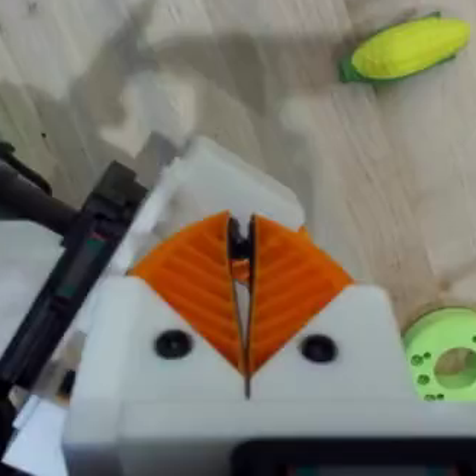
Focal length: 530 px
> How long is the vegetable in reality? Measure in centimetres.
Approximately 9.1 centimeters
> For my lab report, what is the width of the vegetable? Measure in centimetres.
Approximately 3.6 centimeters
> Say the depth of the vegetable. Measure in centimetres.
Approximately 35.0 centimeters
